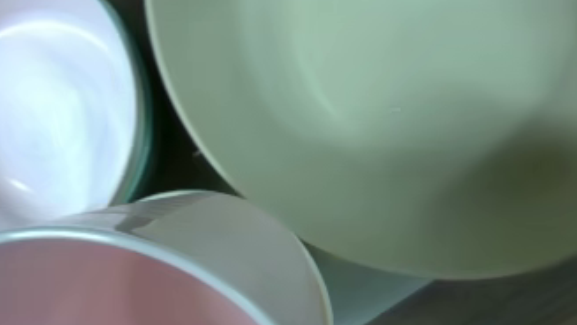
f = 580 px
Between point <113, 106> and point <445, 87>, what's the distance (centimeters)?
13.9
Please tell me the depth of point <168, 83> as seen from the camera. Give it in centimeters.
19.3
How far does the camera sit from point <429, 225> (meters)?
0.206
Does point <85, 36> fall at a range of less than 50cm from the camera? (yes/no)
Yes.
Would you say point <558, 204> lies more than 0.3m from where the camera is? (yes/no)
No.
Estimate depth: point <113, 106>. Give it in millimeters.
250
